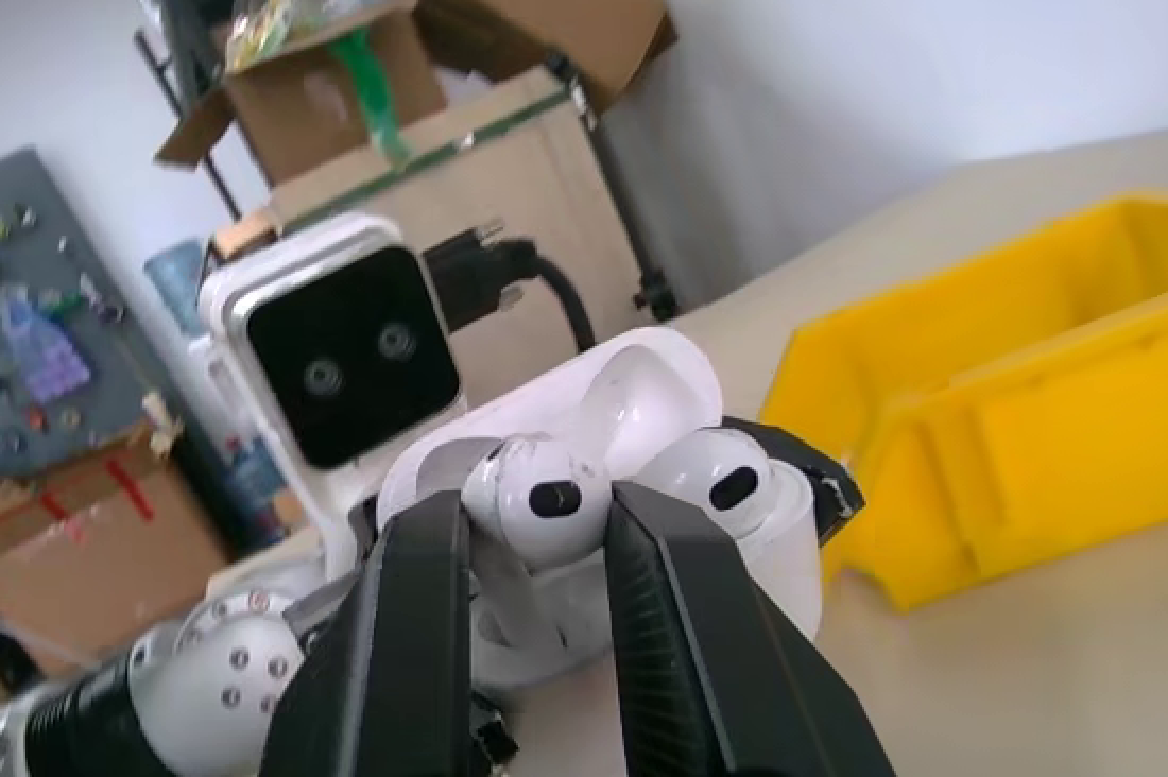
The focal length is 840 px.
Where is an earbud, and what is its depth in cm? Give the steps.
Location: (536, 497)
Edges: (487, 454), (600, 544)
Span in pixels = sqrt((600 - 487)^2 + (544 - 454)^2) = 144 px
True span ≈ 1.7 cm
Depth = focal length * true span / span in pixels = 840 * 1.7 / 144 = 9.9 cm
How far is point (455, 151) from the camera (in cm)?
97.7
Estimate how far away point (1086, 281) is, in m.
0.354
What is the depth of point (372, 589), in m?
0.074
